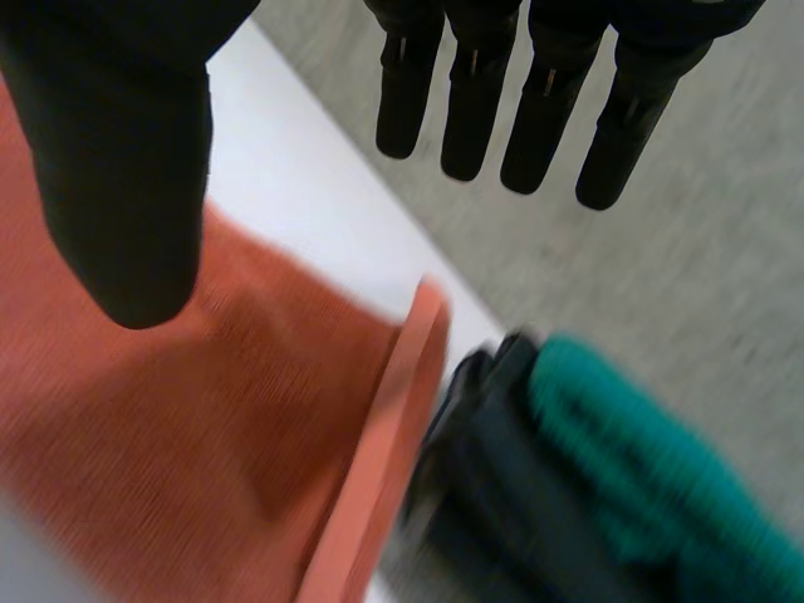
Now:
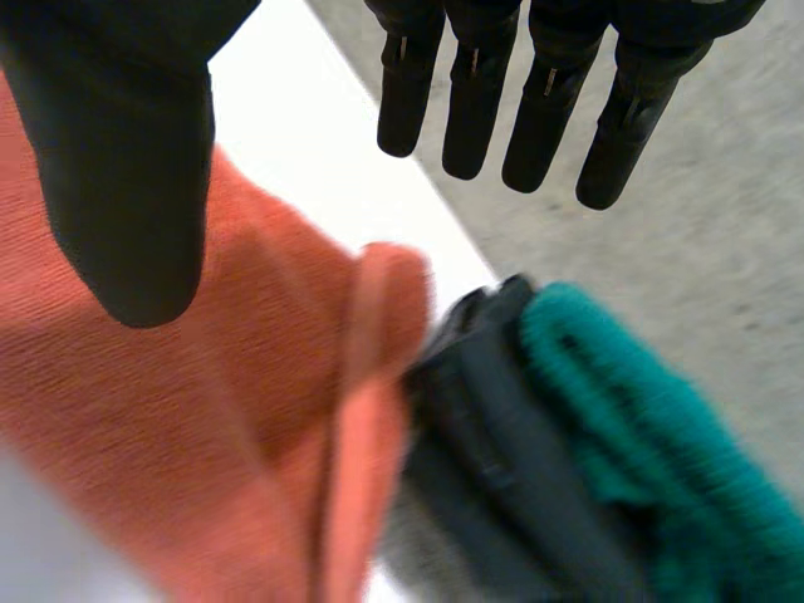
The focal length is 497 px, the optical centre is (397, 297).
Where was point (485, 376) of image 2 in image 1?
[498, 445]
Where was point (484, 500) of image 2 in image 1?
[505, 567]
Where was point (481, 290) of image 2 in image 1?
[485, 351]
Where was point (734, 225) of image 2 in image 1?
[721, 260]
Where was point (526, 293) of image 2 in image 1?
[530, 352]
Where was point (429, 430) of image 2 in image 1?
[445, 497]
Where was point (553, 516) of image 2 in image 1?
[575, 582]
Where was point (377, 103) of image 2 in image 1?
[368, 161]
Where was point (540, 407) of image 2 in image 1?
[553, 471]
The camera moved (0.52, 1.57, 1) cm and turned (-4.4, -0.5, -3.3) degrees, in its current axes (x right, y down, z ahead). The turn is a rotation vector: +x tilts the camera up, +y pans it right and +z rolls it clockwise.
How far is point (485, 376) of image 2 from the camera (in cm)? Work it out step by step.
Same point in image 1: (498, 445)
Lens distortion: small
Corrected for the turn = (498, 445) rotated by (4.4, 0.5, 3.3) degrees = (493, 410)
Shift in y = 410 - 376 = 34 px
Pixels from centre = 410 - 297 = 113 px
Depth = (focal length * move down - pixels from centre * move ahead) / shift = (497 * 1.57 - 113 * 1) / 34 = (780.29 - 113) / 34 = 667.29 / 34 = 19.6 cm
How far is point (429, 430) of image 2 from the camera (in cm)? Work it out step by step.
Same point in image 1: (445, 497)
Lens distortion: small
Corrected for the turn = (445, 497) rotated by (4.4, 0.5, 3.3) degrees = (438, 457)
Shift in y = 457 - 430 = 27 px
Pixels from centre = 457 - 297 = 160 px
Depth = (focal length * move down - pixels from centre * move ahead) / shift = (497 * 1.57 - 160 * 1) / 27 = (780.29 - 160) / 27 = 620.29 / 27 = 23.0 cm
